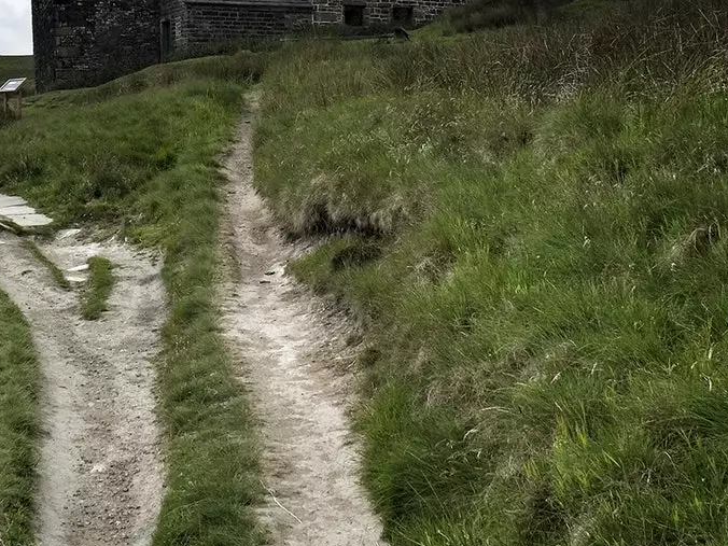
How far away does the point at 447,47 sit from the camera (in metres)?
18.0

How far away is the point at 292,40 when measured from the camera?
101ft

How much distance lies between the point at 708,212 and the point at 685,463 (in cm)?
264

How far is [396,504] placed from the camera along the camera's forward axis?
5717 mm

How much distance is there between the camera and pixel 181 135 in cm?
1802

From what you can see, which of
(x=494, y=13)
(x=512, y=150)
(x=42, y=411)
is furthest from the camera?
(x=494, y=13)

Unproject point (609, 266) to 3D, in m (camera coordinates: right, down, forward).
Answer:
(1.69, -0.04, 6.54)

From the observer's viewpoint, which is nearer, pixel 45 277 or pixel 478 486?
pixel 478 486

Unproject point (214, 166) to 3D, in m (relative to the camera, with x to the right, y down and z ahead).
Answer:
(-2.67, -1.89, 15.87)

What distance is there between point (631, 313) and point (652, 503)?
1.73 m

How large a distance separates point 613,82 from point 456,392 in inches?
199

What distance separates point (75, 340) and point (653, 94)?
6573mm

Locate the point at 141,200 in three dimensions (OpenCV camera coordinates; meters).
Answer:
(-3.71, -1.20, 14.73)

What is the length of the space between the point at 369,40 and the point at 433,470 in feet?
80.3

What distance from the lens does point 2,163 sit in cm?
1822

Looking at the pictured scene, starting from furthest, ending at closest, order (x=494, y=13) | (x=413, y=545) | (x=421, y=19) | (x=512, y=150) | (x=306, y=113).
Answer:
(x=421, y=19), (x=494, y=13), (x=306, y=113), (x=512, y=150), (x=413, y=545)

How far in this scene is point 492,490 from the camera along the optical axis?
5.11 metres

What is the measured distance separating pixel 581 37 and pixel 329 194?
13.9ft

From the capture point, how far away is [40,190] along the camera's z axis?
16570 mm

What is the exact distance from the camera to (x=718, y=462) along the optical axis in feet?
14.3

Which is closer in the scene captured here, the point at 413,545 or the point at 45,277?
the point at 413,545

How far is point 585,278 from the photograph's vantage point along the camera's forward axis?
21.5 ft
